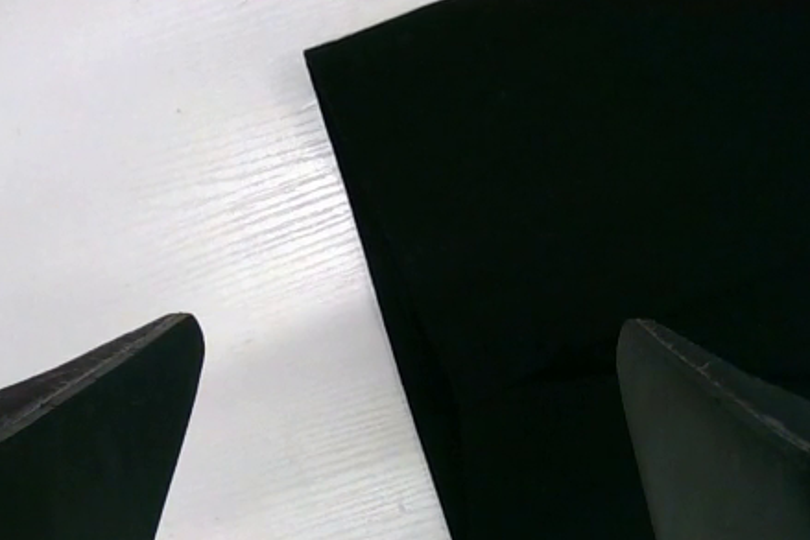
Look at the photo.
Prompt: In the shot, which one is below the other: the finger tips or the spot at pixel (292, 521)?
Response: The spot at pixel (292, 521).

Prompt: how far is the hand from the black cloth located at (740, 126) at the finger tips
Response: 21.5 centimetres.

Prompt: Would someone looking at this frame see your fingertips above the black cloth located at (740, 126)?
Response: No.

